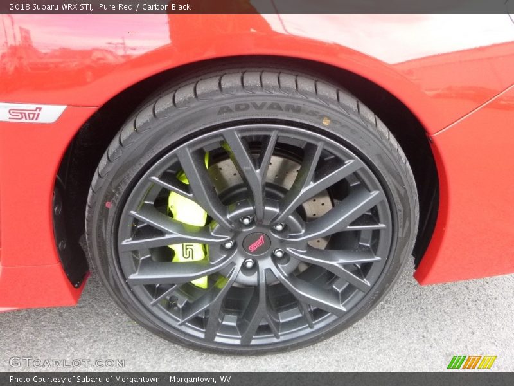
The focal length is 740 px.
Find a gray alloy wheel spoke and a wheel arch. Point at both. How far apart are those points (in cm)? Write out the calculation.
Gray alloy wheel spoke: pixel (168, 230), depth ≈ 137.8 cm
Wheel arch: pixel (338, 76), depth ≈ 139.2 cm
Difference in the image plane ≈ 43.1 cm
Depth difference = 139.2 − 137.8 = 1.4 cm
Total distance = √(difference in the image plane² + depth difference²) = √(43.1² + 1.4²) = 43.1 cm
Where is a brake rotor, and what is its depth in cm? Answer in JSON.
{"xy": [277, 177], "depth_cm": 148.8}
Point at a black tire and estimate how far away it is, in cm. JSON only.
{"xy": [258, 110], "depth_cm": 128.4}
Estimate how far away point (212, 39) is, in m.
1.214
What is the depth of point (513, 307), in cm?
171.8
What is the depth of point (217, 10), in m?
1.211
